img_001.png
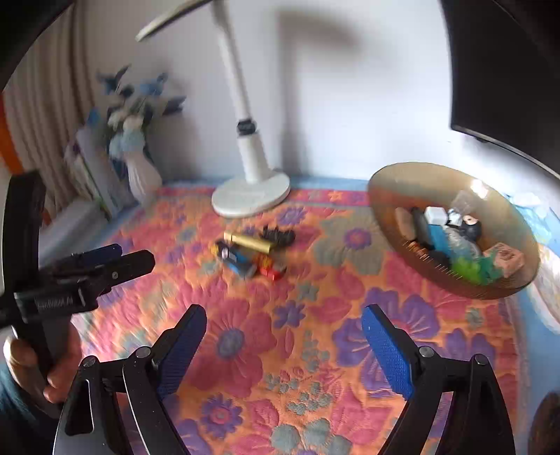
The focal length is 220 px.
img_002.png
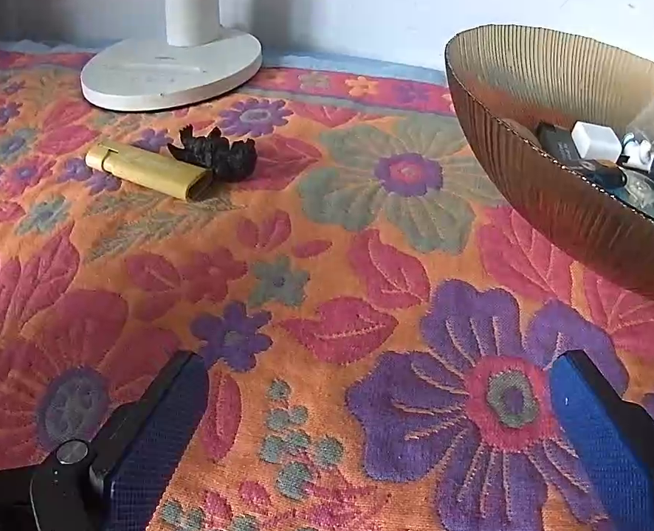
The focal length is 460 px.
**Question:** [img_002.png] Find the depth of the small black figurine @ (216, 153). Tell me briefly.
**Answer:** The camera is separated from the small black figurine @ (216, 153) by 23.0cm.

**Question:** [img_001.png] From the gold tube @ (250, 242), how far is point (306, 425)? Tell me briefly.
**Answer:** A string stretched from the gold tube @ (250, 242) to point (306, 425) would measure 23.1cm.

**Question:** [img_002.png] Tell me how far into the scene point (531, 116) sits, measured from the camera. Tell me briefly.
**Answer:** The distance between the lens and point (531, 116) is 29.5cm.

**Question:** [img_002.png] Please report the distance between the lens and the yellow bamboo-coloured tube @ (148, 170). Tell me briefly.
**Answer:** Measured from the camera, the yellow bamboo-coloured tube @ (148, 170) is 22.9cm away.

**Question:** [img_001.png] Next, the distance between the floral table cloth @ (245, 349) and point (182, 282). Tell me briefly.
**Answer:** Straight-line distance, the floral table cloth @ (245, 349) to point (182, 282): 13.8cm.

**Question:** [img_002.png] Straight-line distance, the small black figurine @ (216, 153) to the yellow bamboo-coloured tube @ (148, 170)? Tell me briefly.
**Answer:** The Euclidean distance from the small black figurine @ (216, 153) to the yellow bamboo-coloured tube @ (148, 170) measures 3.9cm.

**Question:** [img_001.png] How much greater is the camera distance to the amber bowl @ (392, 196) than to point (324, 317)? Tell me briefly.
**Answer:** Taking point (324, 317) as the reference, the amber bowl @ (392, 196) is farther away by 8.8cm.

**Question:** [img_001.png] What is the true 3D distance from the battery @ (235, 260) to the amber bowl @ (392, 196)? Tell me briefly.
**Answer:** Between the battery @ (235, 260) and the amber bowl @ (392, 196), the distance is 25.1cm.

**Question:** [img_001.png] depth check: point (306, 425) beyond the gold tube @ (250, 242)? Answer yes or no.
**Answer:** no

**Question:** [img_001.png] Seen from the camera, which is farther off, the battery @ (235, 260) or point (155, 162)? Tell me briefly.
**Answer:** Seen from the camera, of the battery @ (235, 260) and point (155, 162) the further one is point (155, 162).

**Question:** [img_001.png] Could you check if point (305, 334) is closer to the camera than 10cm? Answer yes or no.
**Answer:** no

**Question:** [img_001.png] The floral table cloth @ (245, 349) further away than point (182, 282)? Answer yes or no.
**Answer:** no

